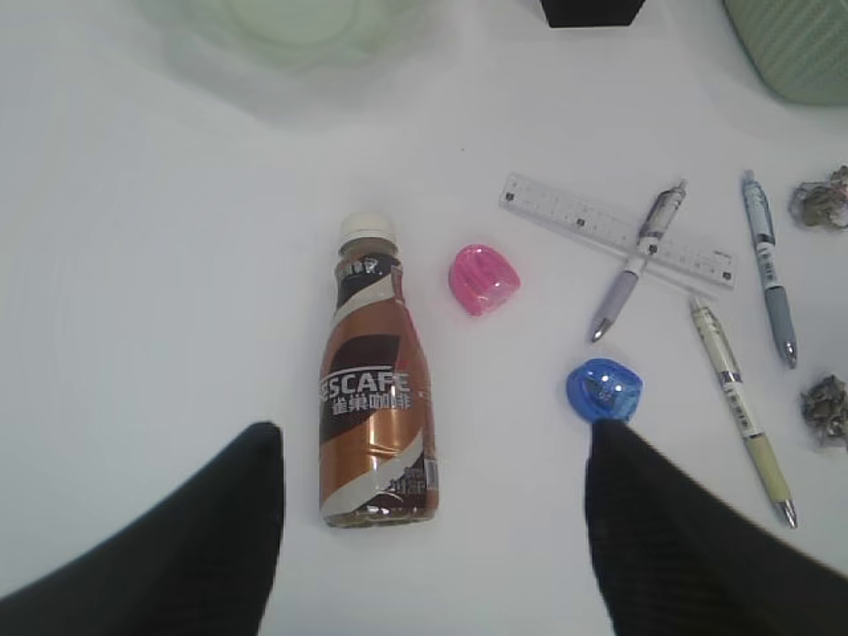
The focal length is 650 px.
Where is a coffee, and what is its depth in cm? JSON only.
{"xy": [378, 398], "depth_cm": 30.8}
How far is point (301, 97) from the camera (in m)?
0.43
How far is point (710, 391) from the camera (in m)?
0.41
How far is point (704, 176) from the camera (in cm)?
47.6
